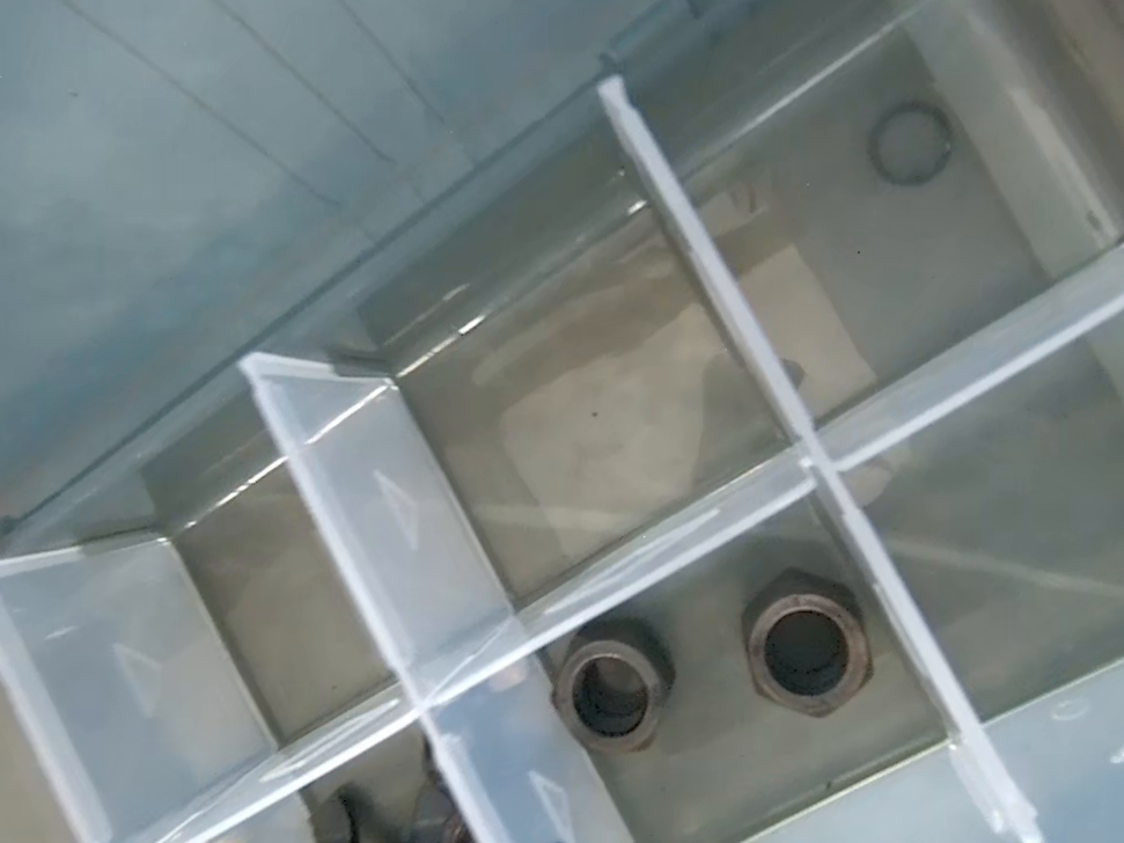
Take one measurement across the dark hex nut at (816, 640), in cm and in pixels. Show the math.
Real size: about 2.3 cm
Opposite edges: (747, 652), (864, 632)
Apparent size = sqrt((864 - 747)^2 + (652 - 632)^2) = 119 px
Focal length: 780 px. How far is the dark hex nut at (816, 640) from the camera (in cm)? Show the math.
Depth = focal length * real size / apparent size = 780 * 2.3 / 119 = 15.1 cm
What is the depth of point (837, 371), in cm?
16.3
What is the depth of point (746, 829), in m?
0.174
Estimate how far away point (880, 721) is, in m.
0.166
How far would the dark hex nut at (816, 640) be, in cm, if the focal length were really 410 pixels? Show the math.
Depth = focal length * real size / apparent size = 410 * 2.3 / 119 = 7.9 cm
